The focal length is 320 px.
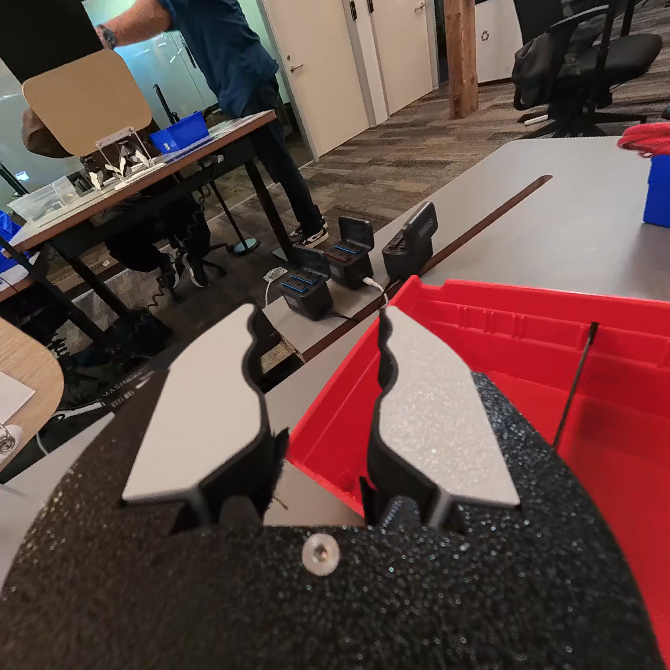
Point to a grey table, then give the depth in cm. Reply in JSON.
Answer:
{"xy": [535, 214], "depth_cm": 51.0}

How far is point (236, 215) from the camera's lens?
339.6cm

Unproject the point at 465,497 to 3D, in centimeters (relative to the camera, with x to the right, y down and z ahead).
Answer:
(2.5, 3.1, 6.3)

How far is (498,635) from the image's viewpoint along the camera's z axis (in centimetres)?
4.4

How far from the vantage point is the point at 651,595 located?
20.2cm

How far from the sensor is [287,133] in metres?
3.818

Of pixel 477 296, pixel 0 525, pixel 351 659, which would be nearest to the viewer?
pixel 351 659

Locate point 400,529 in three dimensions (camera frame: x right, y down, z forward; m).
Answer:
(0.011, 0.032, 0.054)

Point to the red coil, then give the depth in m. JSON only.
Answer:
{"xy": [663, 142], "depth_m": 0.292}

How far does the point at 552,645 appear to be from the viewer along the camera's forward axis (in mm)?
43

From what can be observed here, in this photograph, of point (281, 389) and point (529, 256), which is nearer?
point (281, 389)

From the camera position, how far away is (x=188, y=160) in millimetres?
1287

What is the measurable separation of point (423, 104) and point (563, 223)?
4625 millimetres

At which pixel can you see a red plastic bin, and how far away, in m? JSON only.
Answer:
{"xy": [514, 322], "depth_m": 0.286}

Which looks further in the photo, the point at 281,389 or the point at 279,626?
the point at 281,389

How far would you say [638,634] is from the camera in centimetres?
4.8

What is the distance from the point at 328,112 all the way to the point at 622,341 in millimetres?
4450

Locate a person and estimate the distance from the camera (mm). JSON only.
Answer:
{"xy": [224, 53], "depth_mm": 1471}

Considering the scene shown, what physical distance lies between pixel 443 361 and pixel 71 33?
59.77 inches

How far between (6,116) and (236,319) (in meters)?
3.870

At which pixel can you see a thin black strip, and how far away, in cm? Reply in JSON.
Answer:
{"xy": [575, 383], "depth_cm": 24.1}

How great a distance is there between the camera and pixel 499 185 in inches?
24.02
